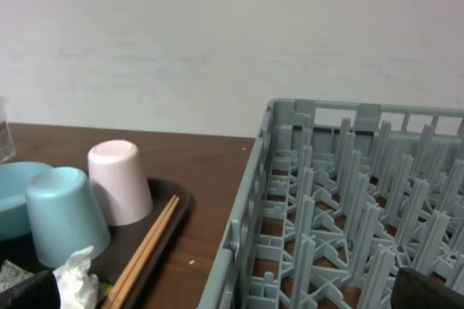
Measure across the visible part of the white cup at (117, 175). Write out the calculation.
Actual size ≈ 9.9 cm
Edges: (108, 142), (130, 223)
Apparent size = √((130 − 108)² + (223 − 142)²) = 84 px
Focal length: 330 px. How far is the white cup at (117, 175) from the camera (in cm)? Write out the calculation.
Distance from the camera = focal length × actual size ÷ apparent size = 330 × 9.9 ÷ 84 = 38.9 cm
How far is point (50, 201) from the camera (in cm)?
29.9
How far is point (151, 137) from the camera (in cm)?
61.9
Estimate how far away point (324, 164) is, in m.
0.490
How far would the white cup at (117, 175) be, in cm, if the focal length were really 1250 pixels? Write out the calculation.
Distance from the camera = focal length × actual size ÷ apparent size = 1250 × 9.9 ÷ 84 = 147.3 cm
